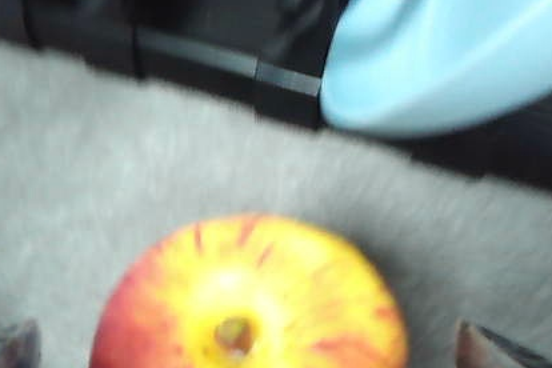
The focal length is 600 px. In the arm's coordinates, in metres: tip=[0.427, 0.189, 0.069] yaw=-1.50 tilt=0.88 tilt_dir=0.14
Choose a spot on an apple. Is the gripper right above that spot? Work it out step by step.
Apple: pixel (248, 367)
Where the gripper would land: (251, 334)
Error right in the picture ≈ 0.000 m
Error up in the picture ≈ -0.011 m
Picture right, in the arm's axes = (cos(yaw), sin(yaw)) = (cos(-1.50), sin(-1.50)) = (0.071, -0.997)
Picture up, in the arm's axes = (-sin(yaw), cos(yaw)) = (0.997, 0.071)
Move = error right × picture right + error up × picture up = 0.000 × (0.071, -0.997) + (-0.011) × (0.997, 0.071) = (-0.011, -0.001) m
Target = tip + move = (0.427, 0.189) + (-0.011, -0.001) = (0.416, 0.188) m
Length of the move = √((-0.011)² + (-0.001)²) = 0.011 m
Lined up (within 0.02 m)? 0.011 < 0.02, so yes
